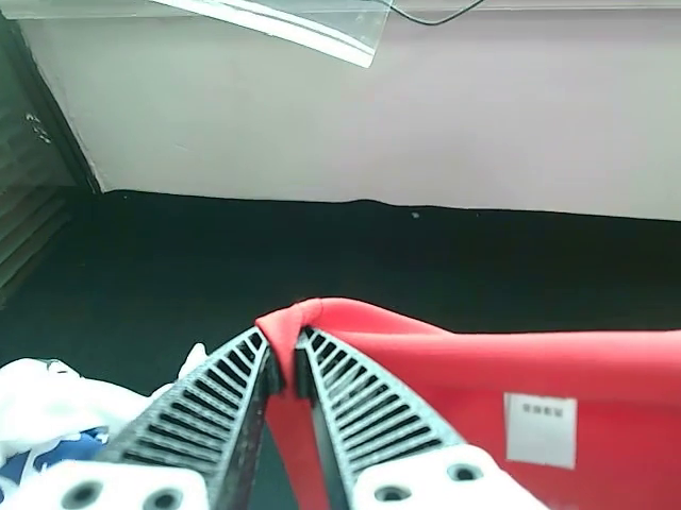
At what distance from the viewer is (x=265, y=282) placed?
0.574 metres

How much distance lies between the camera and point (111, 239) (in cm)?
66.4

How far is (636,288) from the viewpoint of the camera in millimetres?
511

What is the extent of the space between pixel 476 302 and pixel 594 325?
11.3 cm

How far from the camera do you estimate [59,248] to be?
66.1cm

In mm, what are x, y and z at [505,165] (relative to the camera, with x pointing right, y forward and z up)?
(217, 593, 101)

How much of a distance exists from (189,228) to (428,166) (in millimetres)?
331

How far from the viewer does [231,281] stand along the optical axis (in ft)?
1.906

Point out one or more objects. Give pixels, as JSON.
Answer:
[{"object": "white-and-blue cloth", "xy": [43, 408]}]

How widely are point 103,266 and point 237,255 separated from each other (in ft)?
0.571

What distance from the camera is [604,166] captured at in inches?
22.18

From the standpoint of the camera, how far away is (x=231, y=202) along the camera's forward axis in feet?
2.312

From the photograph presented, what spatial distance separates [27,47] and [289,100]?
361 mm

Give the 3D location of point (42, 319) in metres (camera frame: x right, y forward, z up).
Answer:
(-0.332, 0.564, -0.083)

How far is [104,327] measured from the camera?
21.44 inches
